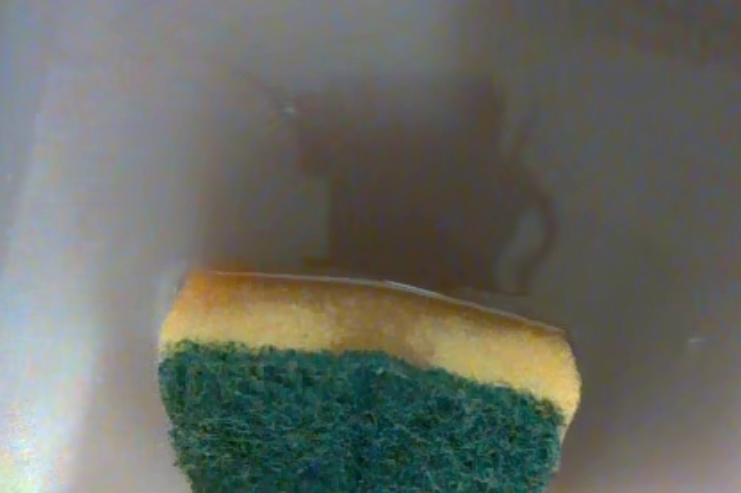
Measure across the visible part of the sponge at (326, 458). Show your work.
True span: about 4.4 cm
Endpoints: (177, 453), (552, 468)
Span in pixels = sqrt((552 - 177)^2 + (468 - 453)^2) = 375 px
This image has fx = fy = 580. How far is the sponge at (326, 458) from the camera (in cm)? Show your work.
Distance from the camera = focal length * true span / span in pixels = 580 * 4.4 / 375 = 6.8 cm
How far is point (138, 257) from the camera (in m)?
0.089
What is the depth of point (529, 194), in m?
0.085
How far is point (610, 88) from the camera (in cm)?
8.1
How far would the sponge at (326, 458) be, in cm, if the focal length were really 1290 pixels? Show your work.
Distance from the camera = focal length * true span / span in pixels = 1290 * 4.4 / 375 = 15.1 cm
